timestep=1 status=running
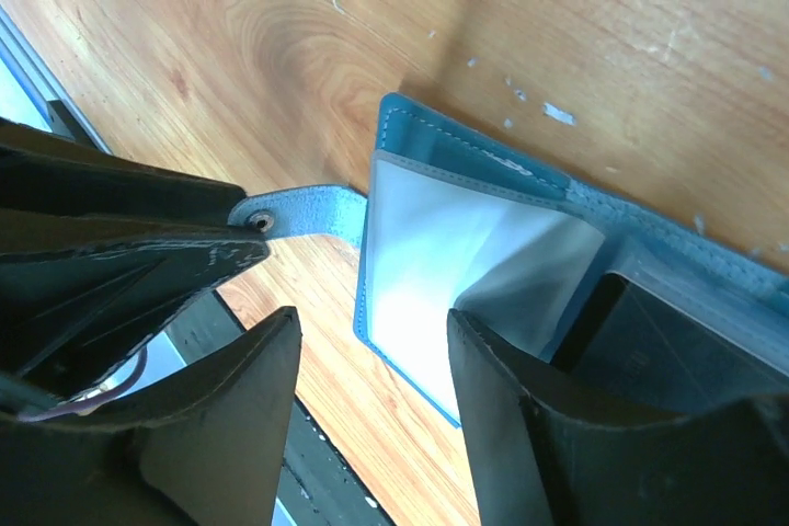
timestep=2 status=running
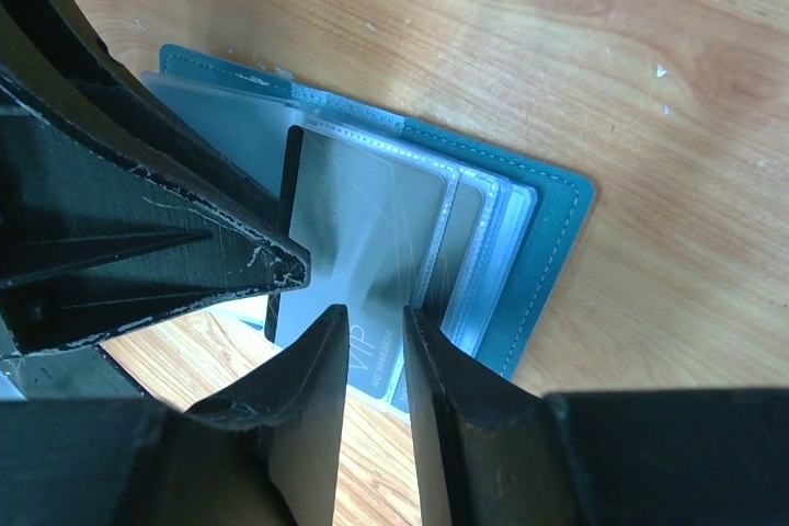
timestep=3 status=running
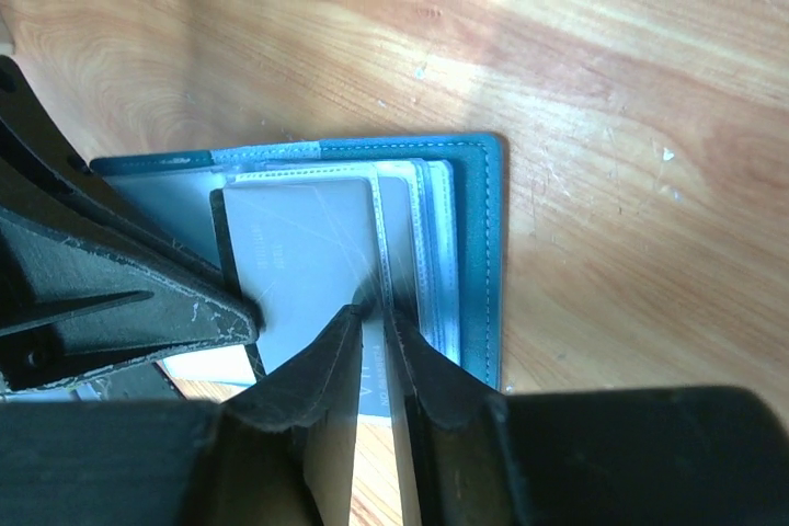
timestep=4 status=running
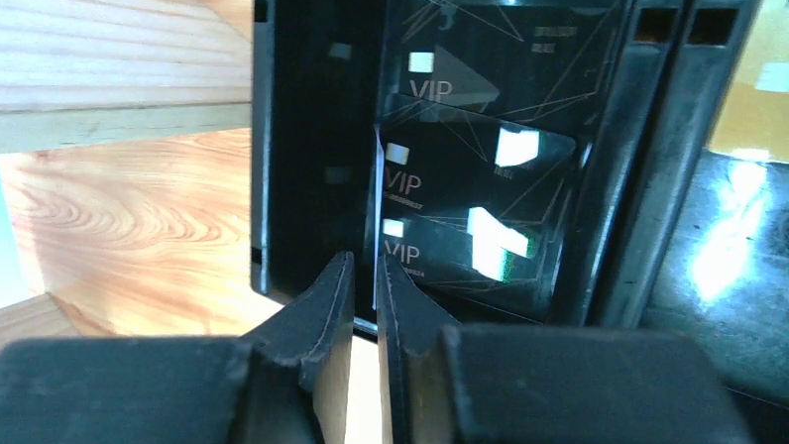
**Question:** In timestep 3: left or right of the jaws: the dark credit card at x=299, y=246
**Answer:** Easy: left.

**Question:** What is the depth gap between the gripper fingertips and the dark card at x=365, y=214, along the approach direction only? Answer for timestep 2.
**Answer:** Something like 2.5 cm.

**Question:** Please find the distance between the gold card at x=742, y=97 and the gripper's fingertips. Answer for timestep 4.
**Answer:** The fingertips are 14.4 cm from the gold card at x=742, y=97.

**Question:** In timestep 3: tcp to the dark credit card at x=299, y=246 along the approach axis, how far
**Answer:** About 1.7 cm.

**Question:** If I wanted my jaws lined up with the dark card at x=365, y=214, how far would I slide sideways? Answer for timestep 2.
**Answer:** 0.1 cm to the right or so.

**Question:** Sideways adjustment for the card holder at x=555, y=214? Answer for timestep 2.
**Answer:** Roughly 5.4 cm to the right.

